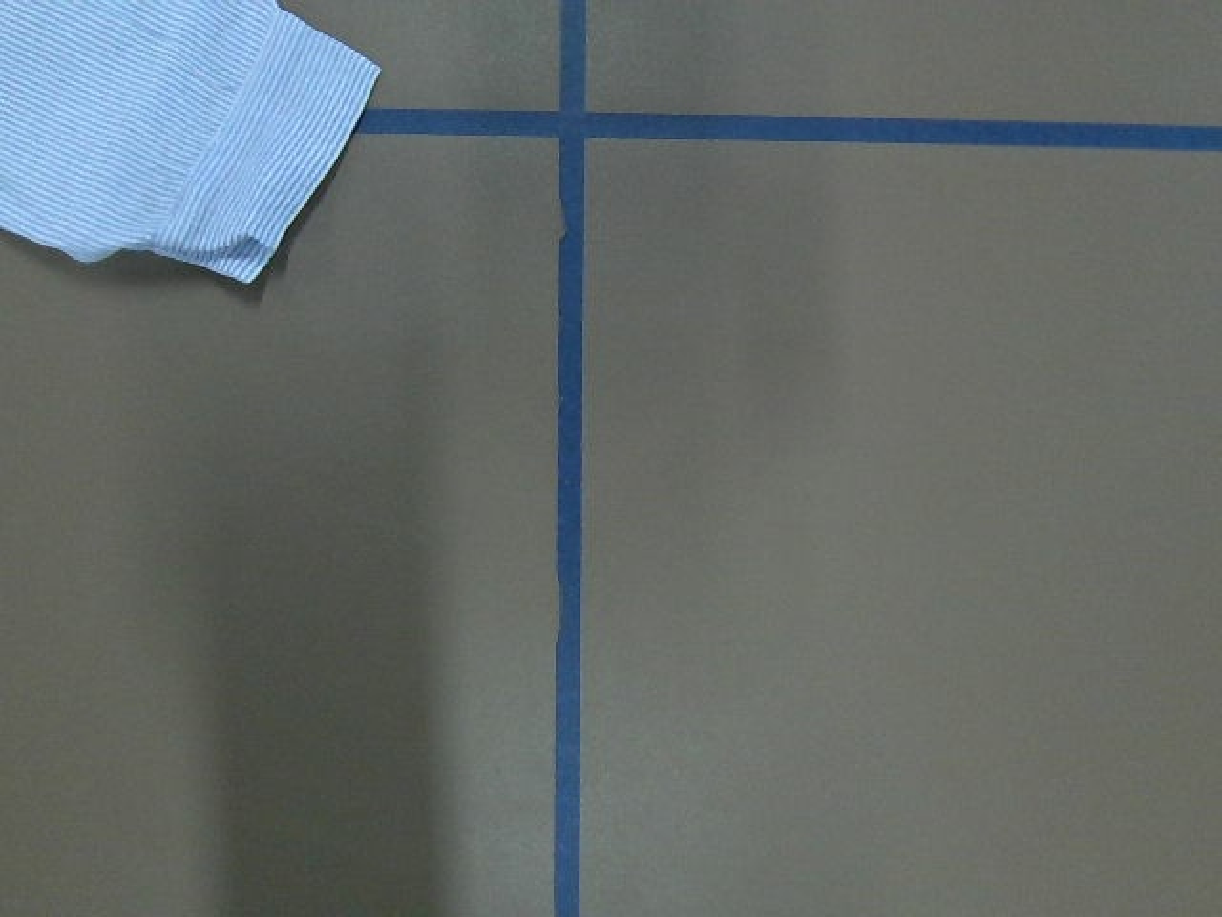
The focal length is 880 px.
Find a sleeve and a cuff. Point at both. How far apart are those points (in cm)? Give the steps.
Sleeve: at (172, 128), depth ≈ 34.0 cm
Cuff: at (287, 132), depth ≈ 34.2 cm
Gap in the image plane ≈ 4.4 cm
Depth gap = 34.2 − 34.0 = 0.2 cm
Distance = √(gap in the image plane² + depth gap²) = √(4.4² + 0.2²) = 4.4 cm
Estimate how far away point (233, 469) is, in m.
0.347
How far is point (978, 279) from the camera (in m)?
0.359
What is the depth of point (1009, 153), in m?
0.358
